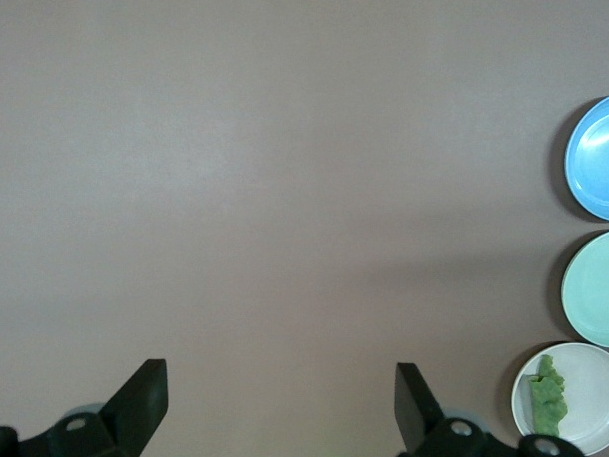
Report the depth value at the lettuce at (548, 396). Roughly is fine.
0.63 meters
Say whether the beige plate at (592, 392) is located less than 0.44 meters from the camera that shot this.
No
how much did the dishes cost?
can't tell from a photo
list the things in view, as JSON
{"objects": ["blue plate", "mint green plate", "white plate", "green leafy piece", "black gripper fingers", "grey-beige surface"]}
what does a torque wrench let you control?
It lets you tighten a fastener to a set torque.
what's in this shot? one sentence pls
A mostly bare grey-beige surface seen from above, with three round dishes along the right edge, one holding a green leafy piece, and two black gripper fingers at the bottom.
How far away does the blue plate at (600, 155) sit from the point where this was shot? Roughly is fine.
0.60 meters
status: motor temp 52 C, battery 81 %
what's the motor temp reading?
The motor temp is 52 C.
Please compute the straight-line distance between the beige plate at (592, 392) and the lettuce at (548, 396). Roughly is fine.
0.09 meters
